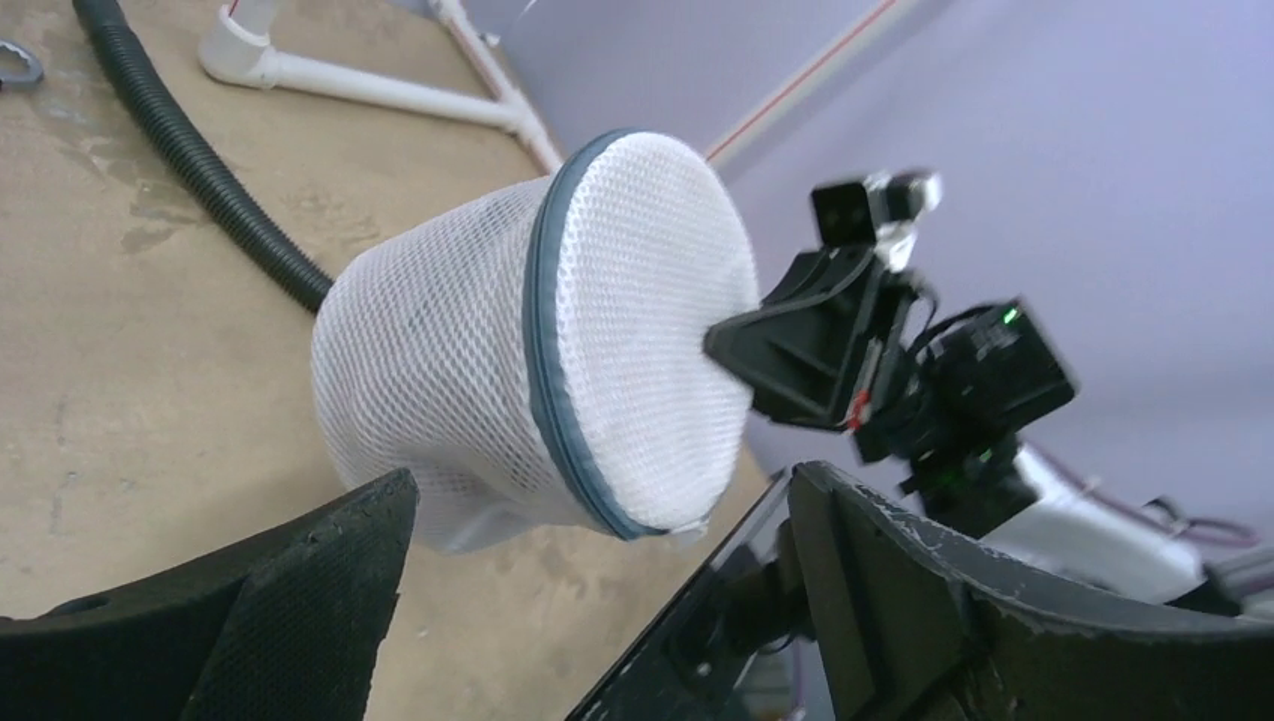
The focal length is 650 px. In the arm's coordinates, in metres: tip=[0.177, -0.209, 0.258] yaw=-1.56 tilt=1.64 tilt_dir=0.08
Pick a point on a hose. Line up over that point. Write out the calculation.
Hose: at (152, 105)
Where the gripper would land: below the image
Offset right in the image ≈ -0.182 m
Offset up in the image ≈ 0.300 m
Image right, in the arm's axes = (cos(yaw), sin(yaw)) = (cos(-1.56), sin(-1.56)) = (0.011, -1.000)
Image up, in the arm's axes = (-sin(yaw), cos(yaw)) = (1.000, 0.011)
Move = offset right × image right + offset up × image up = -0.182 × (0.011, -1.000) + 0.300 × (1.000, 0.011) = (0.298, 0.185) m
Goal = tip + move = (0.177, -0.209) + (0.298, 0.185) = (0.475, -0.024) m
Distance to move = √(0.298² + 0.185²) = 0.351 m
Lined up before the move (within 0.02 m)? 0.351 ≥ 0.02, so no
